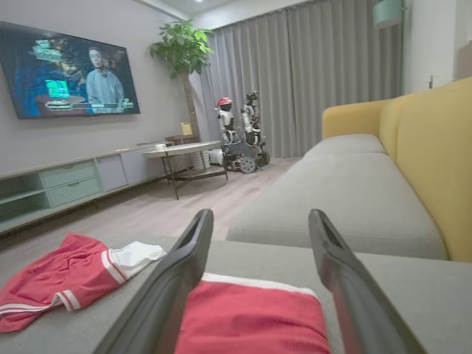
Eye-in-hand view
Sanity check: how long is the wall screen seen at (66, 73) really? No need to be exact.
4 feet
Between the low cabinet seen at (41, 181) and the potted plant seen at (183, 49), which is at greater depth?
The potted plant
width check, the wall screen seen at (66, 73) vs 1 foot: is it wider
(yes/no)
Yes
